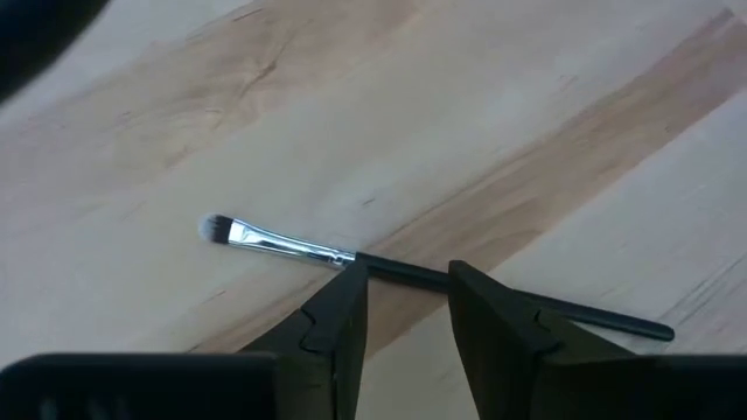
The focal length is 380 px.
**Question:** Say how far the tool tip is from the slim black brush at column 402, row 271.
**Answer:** I estimate 1.3 cm.

